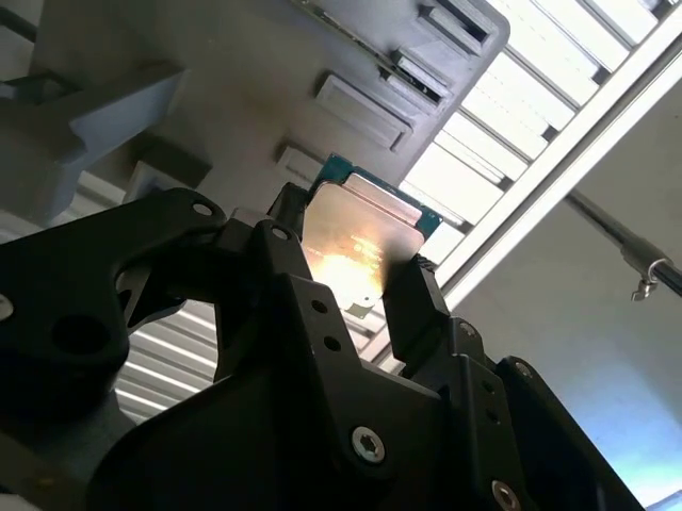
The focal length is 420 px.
Prompt: Please determine how far apart the spot at column 521, row 258 and the spot at column 566, row 358 are.
A) 510 mm
B) 243 mm
C) 115 mm
D) 1074 mm
Response: A

Prompt: I want to know how far the spot at column 298, row 62 is from the camera.
A) 235 mm
B) 449 mm
Response: A

Prompt: Can you tell how far the spot at column 80, row 210 is from the camera?
A) 536 mm
B) 287 mm
Response: B

Prompt: What's the range from the camera to the spot at column 112, row 410?
A) 27 mm
B) 17 mm
C) 65 mm
D) 42 mm
Response: C

Prompt: what depth is the spot at column 566, row 358 at
A) 1525 mm
B) 2181 mm
Response: A

